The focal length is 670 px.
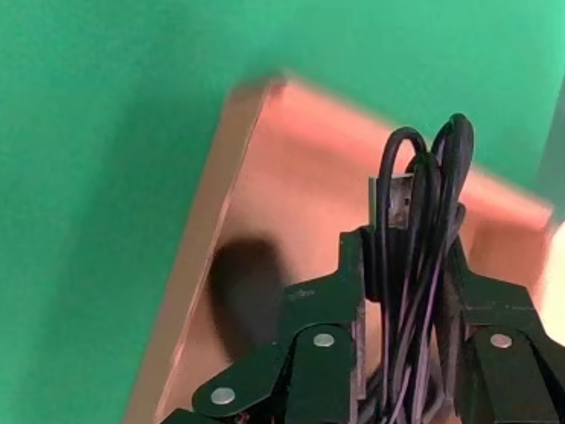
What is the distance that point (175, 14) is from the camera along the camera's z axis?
0.31m

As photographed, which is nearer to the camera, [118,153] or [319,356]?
[319,356]

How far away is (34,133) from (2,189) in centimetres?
2.5

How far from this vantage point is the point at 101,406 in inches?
11.15

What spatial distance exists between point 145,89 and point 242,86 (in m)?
0.05

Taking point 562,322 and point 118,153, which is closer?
point 118,153

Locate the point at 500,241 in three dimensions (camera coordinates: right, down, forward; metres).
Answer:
(0.122, 0.017, 0.361)

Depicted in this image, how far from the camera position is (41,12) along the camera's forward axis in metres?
0.28

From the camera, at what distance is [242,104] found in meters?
0.29

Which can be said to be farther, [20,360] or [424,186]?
[20,360]

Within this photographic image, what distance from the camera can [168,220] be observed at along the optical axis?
0.987ft

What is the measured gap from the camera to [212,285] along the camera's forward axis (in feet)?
0.98

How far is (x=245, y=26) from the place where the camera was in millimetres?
323

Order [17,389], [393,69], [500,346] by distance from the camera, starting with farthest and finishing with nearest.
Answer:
[393,69] → [17,389] → [500,346]

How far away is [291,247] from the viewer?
1.051ft

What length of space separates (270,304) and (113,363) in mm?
73

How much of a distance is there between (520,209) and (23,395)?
251 millimetres

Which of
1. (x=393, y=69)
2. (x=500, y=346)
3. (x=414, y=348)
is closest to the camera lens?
(x=500, y=346)

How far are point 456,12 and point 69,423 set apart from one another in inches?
11.73

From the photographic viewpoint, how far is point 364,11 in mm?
356

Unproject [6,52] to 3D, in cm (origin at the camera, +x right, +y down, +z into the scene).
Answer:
(-10.5, -6.1, 27.4)

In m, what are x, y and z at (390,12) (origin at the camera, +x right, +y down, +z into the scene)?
(0.060, -0.108, 0.364)

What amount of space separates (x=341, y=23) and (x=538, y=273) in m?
0.17
